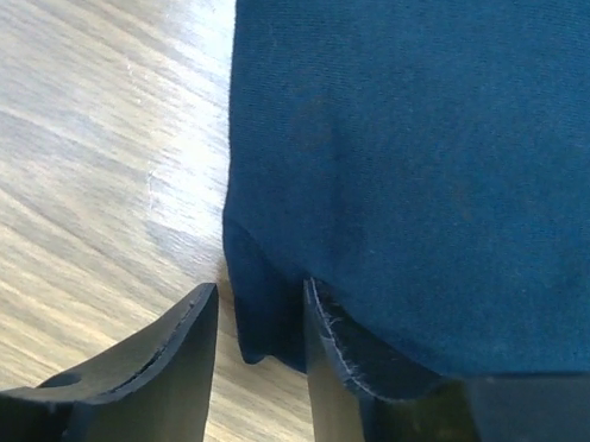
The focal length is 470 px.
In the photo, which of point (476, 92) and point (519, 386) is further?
point (476, 92)

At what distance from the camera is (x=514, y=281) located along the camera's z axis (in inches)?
5.81

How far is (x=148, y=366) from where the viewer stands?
80 mm

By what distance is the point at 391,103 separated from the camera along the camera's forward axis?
0.138 metres

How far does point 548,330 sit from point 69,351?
16.4 centimetres

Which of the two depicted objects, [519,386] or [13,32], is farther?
[13,32]

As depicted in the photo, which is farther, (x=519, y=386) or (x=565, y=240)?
(x=565, y=240)

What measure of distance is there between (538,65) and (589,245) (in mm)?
56

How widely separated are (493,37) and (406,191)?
0.049m

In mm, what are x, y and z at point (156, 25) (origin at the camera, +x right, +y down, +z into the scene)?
(-41, -58, 138)

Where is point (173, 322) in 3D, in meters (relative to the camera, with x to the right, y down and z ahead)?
(-0.028, 0.023, 0.105)

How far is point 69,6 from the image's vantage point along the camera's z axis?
5.42 inches

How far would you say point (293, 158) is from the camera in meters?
0.144

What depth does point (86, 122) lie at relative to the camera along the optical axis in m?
0.146

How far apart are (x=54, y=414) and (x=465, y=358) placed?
0.138 metres

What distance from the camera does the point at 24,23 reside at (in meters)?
0.139

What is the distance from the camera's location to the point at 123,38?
5.48 inches

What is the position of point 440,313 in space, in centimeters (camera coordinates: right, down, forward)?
(4.6, 2.9, 15.1)

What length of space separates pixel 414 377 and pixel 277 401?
0.103 metres

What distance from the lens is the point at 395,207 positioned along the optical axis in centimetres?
14.4

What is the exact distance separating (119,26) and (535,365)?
168mm
